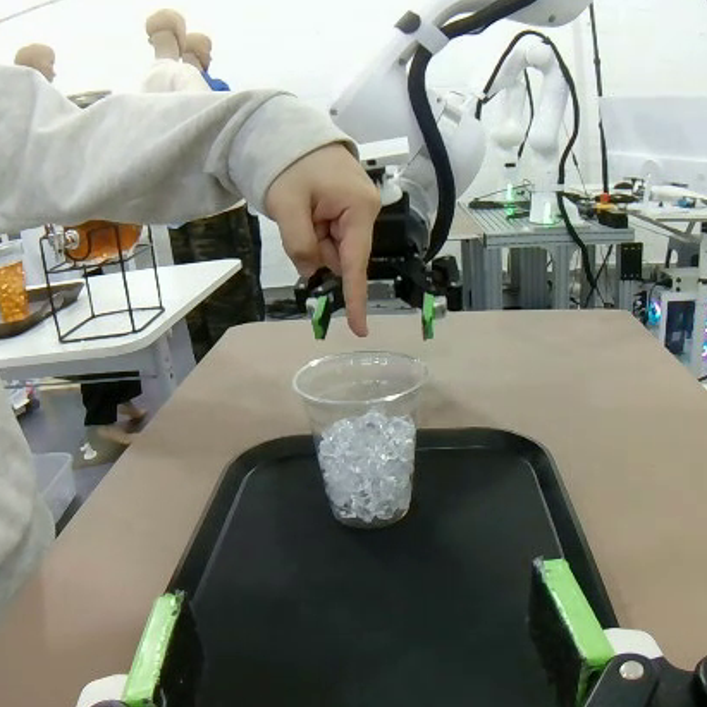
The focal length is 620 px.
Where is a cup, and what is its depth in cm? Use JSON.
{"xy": [346, 410], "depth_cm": 39.3}
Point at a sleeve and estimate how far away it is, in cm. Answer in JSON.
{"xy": [136, 157], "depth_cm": 41.5}
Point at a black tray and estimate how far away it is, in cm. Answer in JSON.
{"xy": [374, 664], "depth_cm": 32.4}
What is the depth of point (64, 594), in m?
0.384
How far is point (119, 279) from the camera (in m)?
1.283
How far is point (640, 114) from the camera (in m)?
2.089
